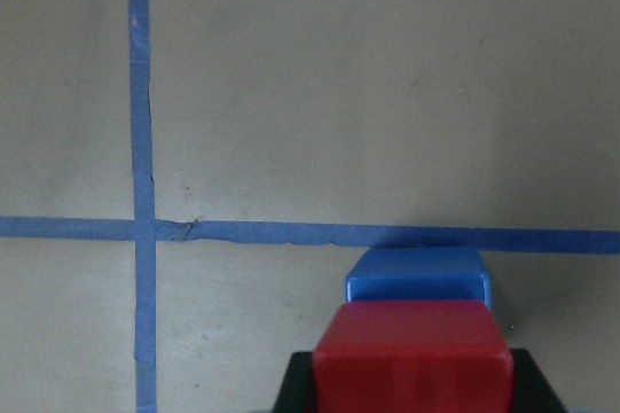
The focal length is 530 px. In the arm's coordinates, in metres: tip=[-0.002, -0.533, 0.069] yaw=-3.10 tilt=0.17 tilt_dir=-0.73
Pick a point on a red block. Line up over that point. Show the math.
Red block: pixel (414, 371)
Where the gripper would land: (408, 379)
Offset right in the image ≈ 0.003 m
Offset up in the image ≈ 0.009 m
Image right, in the arm's axes = (cos(yaw), sin(yaw)) = (cos(-3.10), sin(-3.10)) = (-0.999, -0.042)
Image up, in the arm's axes = (-sin(yaw), cos(yaw)) = (0.042, -0.999)
Move = offset right * image right + offset up * image up = 0.003 * (-0.999, -0.042) + 0.009 * (0.042, -0.999) = (-0.003, -0.009) m
New position = tip + move = (-0.002, -0.533) + (-0.003, -0.009) = (-0.005, -0.542) m
Distance to move = sqrt((-0.003)^2 + (-0.009)^2) = 0.009 m
Lined up to begin with (within 0.02 m)? 0.009 < 0.02, so yes
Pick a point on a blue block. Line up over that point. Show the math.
Blue block: pixel (418, 274)
Where the gripper would land: (408, 379)
Offset right in the image ≈ 0.003 m
Offset up in the image ≈ 0.027 m
Image right, in the arm's axes = (cos(yaw), sin(yaw)) = (cos(-3.10), sin(-3.10)) = (-0.999, -0.042)
Image up, in the arm's axes = (-sin(yaw), cos(yaw)) = (0.042, -0.999)
Move = offset right * image right + offset up * image up = 0.003 * (-0.999, -0.042) + 0.027 * (0.042, -0.999) = (-0.002, -0.027) m
New position = tip + move = (-0.002, -0.533) + (-0.002, -0.027) = (-0.004, -0.560) m
Distance to move = sqrt((-0.002)^2 + (-0.027)^2) = 0.027 m
Lined up to begin with (within 0.02 m)? 0.027 >= 0.02, so no
